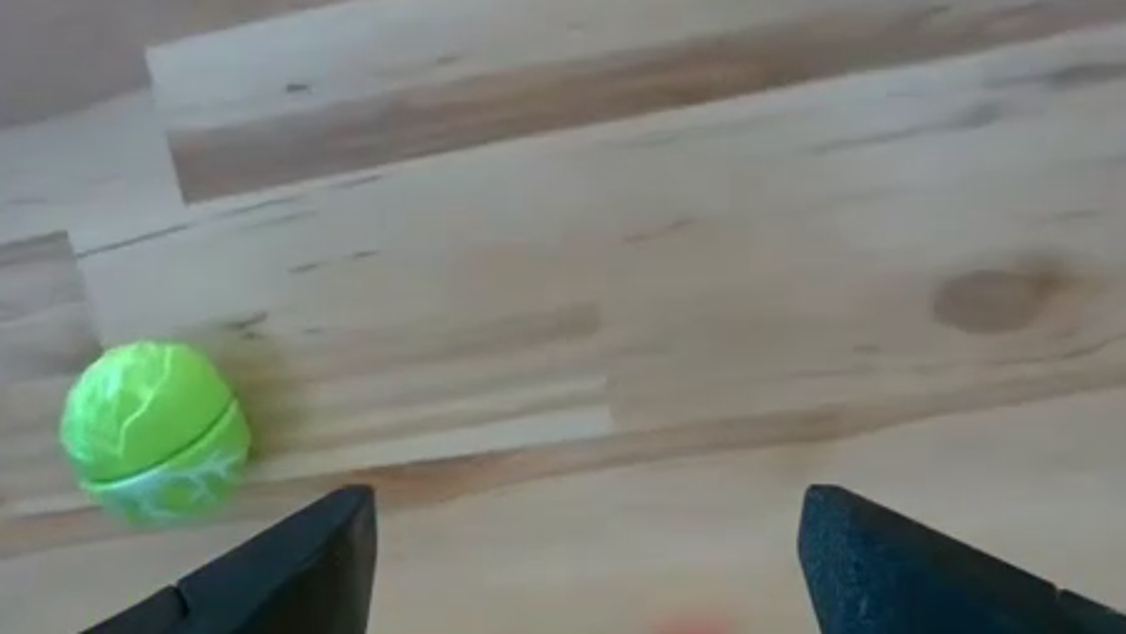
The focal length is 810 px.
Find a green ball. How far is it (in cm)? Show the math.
Location: (156, 430)
Edge pixels: (117, 345), (191, 517)
Size in pixels = √((191 - 117)² + (517 - 345)²) = 187 px
Actual size ≈ 5.1 cm
Distance = focal length · actual size / size in pixels = 810 · 5.1 / 187 = 22.1 cm
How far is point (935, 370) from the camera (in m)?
0.23
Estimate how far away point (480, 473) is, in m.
0.25
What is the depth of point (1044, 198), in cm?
21.2
